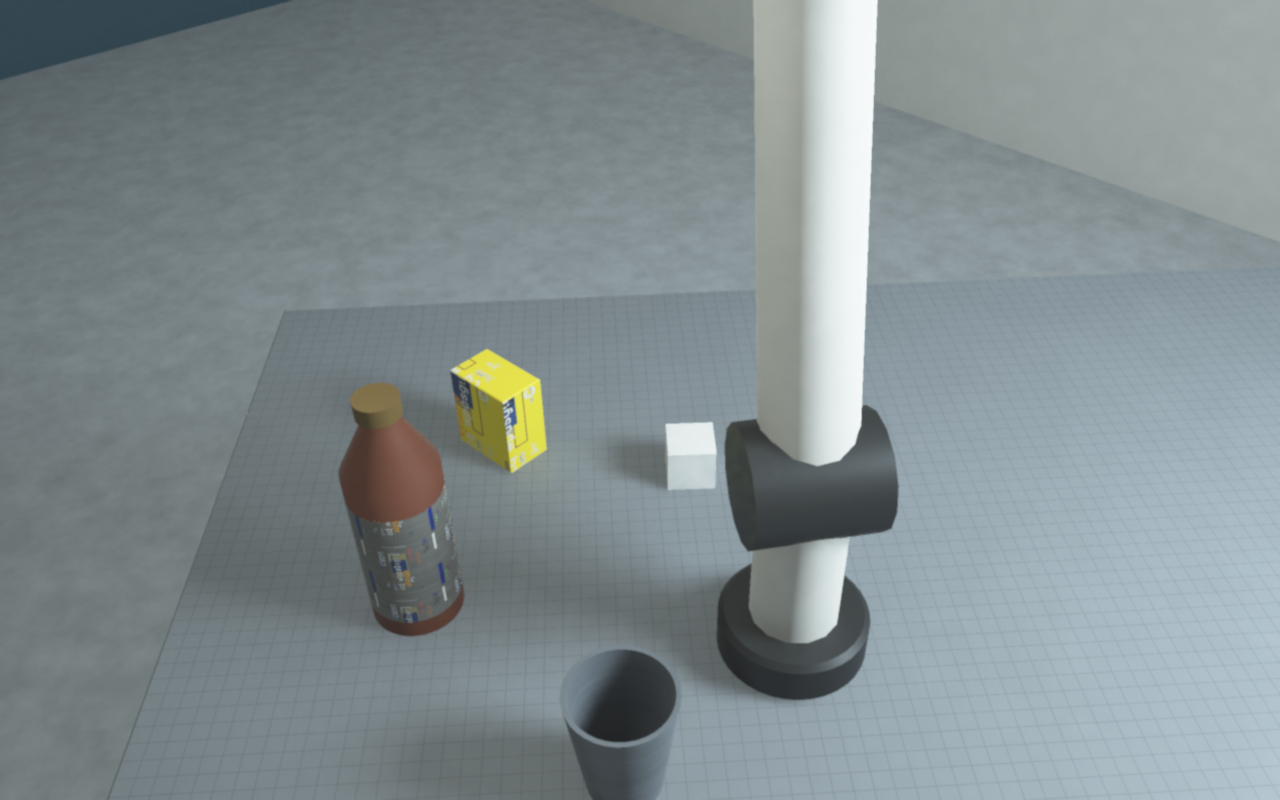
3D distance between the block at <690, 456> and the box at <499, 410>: 15.4 cm
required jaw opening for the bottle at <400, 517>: 6.3 cm
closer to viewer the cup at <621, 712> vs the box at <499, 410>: the cup
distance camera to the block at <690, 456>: 84.7 cm
